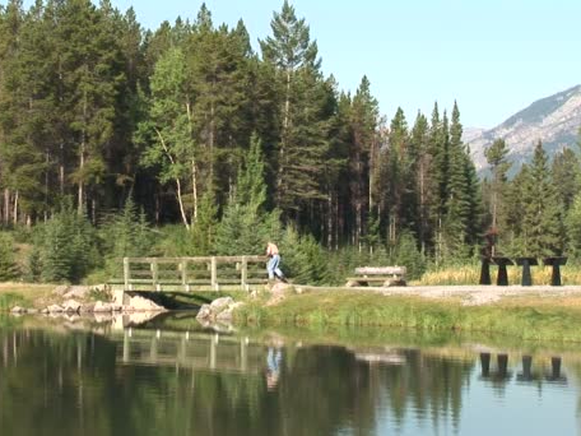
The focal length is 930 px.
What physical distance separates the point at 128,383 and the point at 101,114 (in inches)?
2024

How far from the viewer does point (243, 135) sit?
7585cm

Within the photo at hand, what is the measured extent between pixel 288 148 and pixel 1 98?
23.6 metres

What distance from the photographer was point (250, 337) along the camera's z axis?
33.9 metres

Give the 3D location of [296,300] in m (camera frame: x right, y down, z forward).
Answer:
(0.24, 3.43, 38.78)

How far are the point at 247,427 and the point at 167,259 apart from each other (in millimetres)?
25502

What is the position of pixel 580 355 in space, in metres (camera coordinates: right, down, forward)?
(8.99, 4.25, 28.79)

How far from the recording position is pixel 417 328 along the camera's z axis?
117 ft

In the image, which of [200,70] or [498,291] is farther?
[200,70]

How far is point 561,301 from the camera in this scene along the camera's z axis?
33733mm

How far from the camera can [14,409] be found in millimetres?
19721

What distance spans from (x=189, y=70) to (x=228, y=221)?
27835mm

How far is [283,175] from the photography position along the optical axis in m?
79.3

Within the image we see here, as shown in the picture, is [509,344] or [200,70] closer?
[509,344]

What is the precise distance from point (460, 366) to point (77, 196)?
190 feet

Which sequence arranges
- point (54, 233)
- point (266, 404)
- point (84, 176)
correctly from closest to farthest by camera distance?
point (266, 404) → point (54, 233) → point (84, 176)

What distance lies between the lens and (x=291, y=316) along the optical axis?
3822 cm

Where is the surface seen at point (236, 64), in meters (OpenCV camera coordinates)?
(-4.26, -12.08, 73.23)

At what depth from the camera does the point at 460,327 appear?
34.7 metres

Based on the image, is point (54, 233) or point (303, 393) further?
point (54, 233)

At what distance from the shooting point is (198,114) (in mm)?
71936

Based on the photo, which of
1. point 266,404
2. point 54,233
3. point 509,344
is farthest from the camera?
point 54,233

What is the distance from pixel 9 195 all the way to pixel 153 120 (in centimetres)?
1352
